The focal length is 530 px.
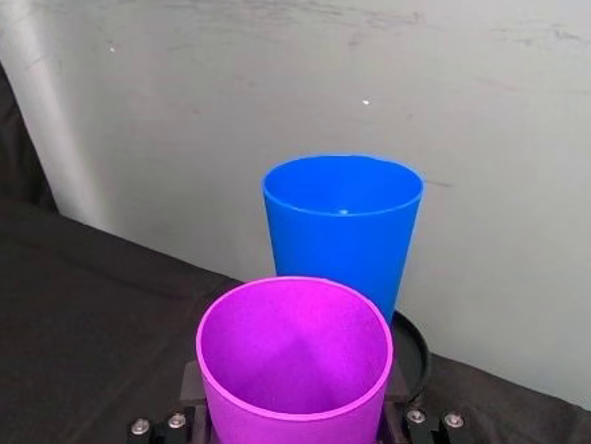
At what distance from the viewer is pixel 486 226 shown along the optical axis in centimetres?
61.9

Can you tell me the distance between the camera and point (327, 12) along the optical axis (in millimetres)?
570

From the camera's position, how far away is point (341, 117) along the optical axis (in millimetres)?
631

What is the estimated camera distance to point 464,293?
0.691 meters

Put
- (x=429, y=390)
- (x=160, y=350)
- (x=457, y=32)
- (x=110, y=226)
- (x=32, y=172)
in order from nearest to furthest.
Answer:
(x=429, y=390) < (x=160, y=350) < (x=457, y=32) < (x=32, y=172) < (x=110, y=226)

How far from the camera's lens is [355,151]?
25.52 inches

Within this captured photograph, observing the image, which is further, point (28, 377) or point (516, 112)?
point (516, 112)

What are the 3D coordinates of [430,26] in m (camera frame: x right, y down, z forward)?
(0.133, -0.194, 0.527)

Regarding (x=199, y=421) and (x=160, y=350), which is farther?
(x=160, y=350)

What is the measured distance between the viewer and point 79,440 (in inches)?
12.59

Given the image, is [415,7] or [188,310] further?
[415,7]

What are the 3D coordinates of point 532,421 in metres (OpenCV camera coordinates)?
(0.137, 0.116, 0.322)

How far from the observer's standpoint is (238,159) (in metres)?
0.748

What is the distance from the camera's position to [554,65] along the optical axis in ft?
1.624

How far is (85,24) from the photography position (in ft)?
2.451

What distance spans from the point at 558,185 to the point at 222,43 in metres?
0.415

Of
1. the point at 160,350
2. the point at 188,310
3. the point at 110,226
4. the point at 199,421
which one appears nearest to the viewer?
the point at 199,421

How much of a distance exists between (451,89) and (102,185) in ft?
2.134

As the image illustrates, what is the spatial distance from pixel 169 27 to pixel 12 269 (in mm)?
385

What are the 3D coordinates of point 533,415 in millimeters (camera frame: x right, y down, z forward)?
(140, 114, 326)

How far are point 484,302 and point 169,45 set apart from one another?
52.7 cm

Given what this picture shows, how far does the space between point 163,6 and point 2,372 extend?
493 mm

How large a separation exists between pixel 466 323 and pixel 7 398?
0.559 metres
